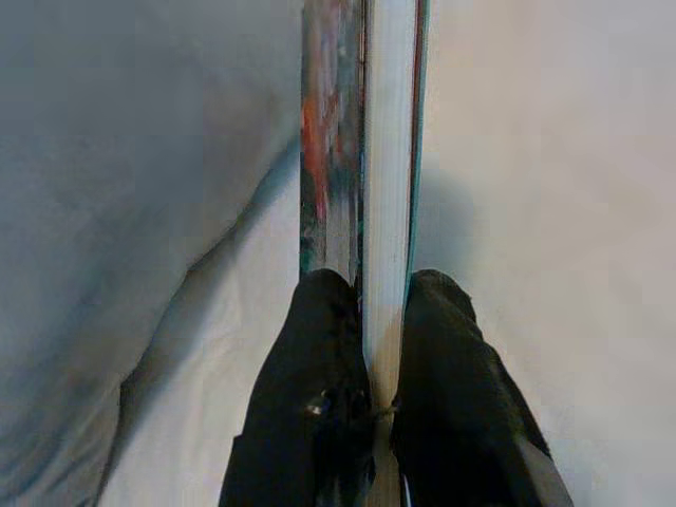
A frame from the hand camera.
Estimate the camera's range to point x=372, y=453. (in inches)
Roughly 2.9 inches.
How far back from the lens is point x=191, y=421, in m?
About 0.247 meters from the camera.
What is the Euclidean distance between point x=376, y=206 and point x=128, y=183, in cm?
Straight line: 19.3 centimeters.
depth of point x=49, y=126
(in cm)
20.3 centimeters from the camera.
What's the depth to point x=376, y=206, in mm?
74 millimeters from the camera.
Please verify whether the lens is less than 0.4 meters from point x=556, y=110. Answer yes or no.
yes
